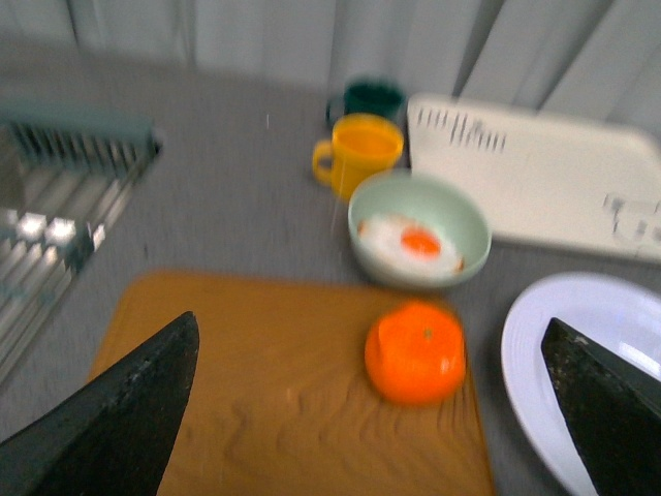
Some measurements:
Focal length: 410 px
how far ahead of the gripper tips is the orange located at <414, 345> along its axis
Report lengths in mm. Roughly is fine.
133
How far laterally do the gripper fingers have to travel to be aligned with the orange located at <414, 345>, in mm? Roughly is fine.
right by 48
Up or down, going by the wrist camera, to point the end effector at the orange located at <414, 345>?
down
